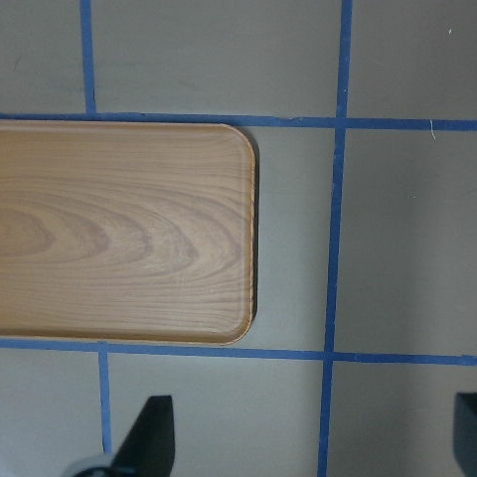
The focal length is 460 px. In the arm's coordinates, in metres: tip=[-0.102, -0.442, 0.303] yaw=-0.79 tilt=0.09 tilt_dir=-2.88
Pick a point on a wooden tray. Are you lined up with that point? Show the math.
Wooden tray: pixel (104, 230)
Where the gripper would land: (300, 241)
Offset right in the picture ≈ -0.199 m
Offset up in the picture ≈ 0.013 m
Picture right, in the arm's axes = (cos(yaw), sin(yaw)) = (cos(-0.79), sin(-0.79)) = (0.704, -0.710)
Picture up, in the arm's axes = (-sin(yaw), cos(yaw)) = (0.710, 0.704)
Move = offset right · picture right + offset up · picture up = -0.199 · (0.704, -0.710) + 0.013 · (0.710, 0.704) = (-0.131, 0.150) m
Target = tip + move = (-0.102, -0.442) + (-0.131, 0.150) = (-0.233, -0.292) m
Distance to move = √((-0.131)² + 0.150²) = 0.199 m
Lined up (within 0.02 m)? 0.199 ≥ 0.02, so no
